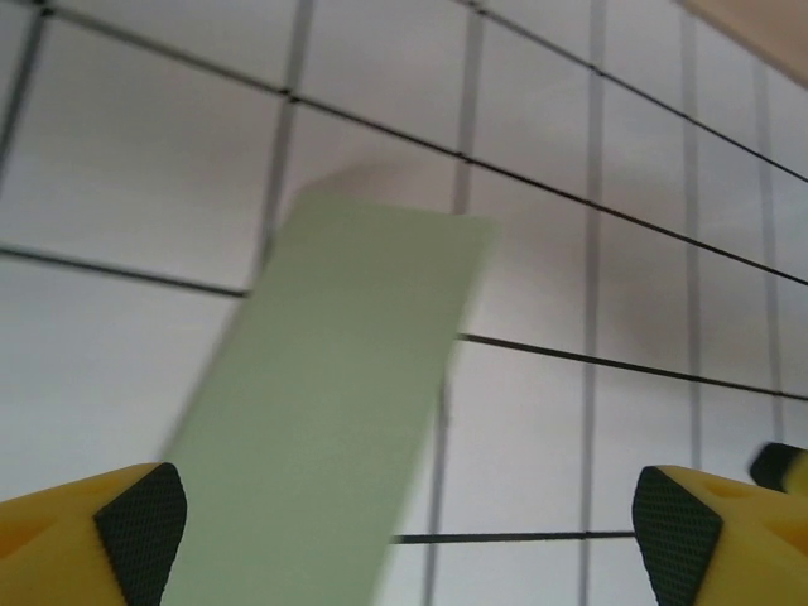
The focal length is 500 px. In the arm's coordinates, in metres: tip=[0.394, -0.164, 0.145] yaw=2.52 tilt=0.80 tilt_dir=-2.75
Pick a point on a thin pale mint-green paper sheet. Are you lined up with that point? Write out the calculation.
Thin pale mint-green paper sheet: at (296, 447)
Spot straight below the gripper: (279, 447)
Gap right in the image ≈ 0.004 m
Gap up in the image ≈ 0.001 m
Image right, in the arm's axes = (cos(yaw), sin(yaw)) = (cos(2.52), sin(2.52)) = (-0.813, 0.582)
Image up, in the arm's axes = (-sin(yaw), cos(yaw)) = (-0.582, -0.813)
Move = gap right × image right + gap up × image up = 0.004 × (-0.813, 0.582) + 0.001 × (-0.582, -0.813) = (-0.004, 0.002) m
New position = tip + move = (0.394, -0.164) + (-0.004, 0.002) = (0.390, -0.162) m
Distance to move = √((-0.004)² + 0.002²) = 0.004 m
Lined up (within 0.02 m)? 0.004 < 0.02, so yes
